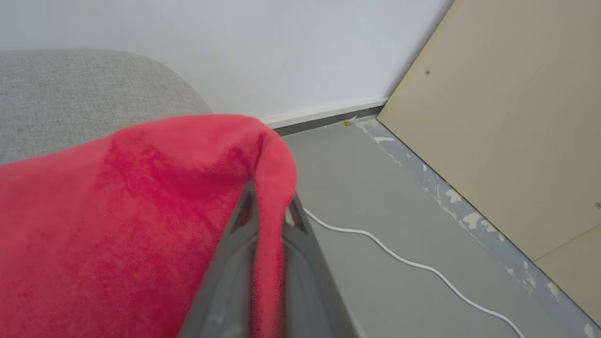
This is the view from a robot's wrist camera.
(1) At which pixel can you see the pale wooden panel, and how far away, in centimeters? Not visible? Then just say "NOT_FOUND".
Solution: (x=545, y=90), 65 cm
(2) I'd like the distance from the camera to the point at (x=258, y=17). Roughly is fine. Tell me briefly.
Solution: The camera is 48 cm from the point at (x=258, y=17).
